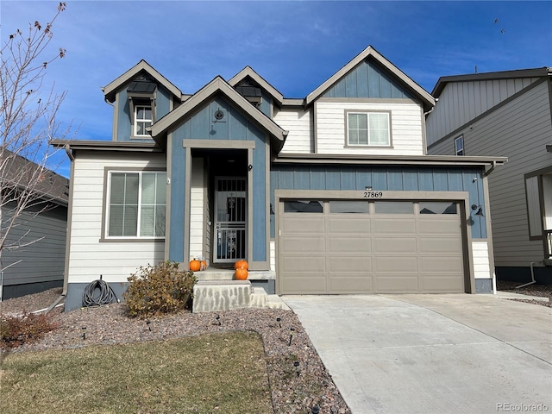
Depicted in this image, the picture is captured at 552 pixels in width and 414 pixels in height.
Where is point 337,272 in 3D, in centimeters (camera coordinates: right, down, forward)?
(155, 166, 991)

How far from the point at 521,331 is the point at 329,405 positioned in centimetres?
396

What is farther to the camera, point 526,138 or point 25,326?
point 526,138

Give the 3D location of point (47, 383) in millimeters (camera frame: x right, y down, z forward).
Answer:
(-2457, 1893, 4227)

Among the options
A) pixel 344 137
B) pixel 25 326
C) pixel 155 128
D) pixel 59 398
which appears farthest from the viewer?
pixel 344 137

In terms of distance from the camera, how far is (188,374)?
439 cm

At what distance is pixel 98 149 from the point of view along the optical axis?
30.8ft

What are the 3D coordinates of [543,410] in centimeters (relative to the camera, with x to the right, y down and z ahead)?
(245, 186, 361)

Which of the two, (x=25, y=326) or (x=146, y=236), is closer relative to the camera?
(x=25, y=326)

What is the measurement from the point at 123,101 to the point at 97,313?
6.91 meters

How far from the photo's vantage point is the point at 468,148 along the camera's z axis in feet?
53.8

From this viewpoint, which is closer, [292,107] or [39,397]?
[39,397]

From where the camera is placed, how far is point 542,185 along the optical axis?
12750mm

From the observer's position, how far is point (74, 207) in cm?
931

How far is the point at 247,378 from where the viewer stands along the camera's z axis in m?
4.30

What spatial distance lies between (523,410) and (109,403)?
388 cm

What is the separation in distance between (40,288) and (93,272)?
18.5 ft

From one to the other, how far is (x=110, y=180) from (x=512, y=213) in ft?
43.8

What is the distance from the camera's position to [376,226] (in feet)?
33.4

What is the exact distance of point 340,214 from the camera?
398 inches

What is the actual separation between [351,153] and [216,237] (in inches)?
187

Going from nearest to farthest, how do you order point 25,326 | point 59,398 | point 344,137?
1. point 59,398
2. point 25,326
3. point 344,137

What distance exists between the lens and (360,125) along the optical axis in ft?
40.0
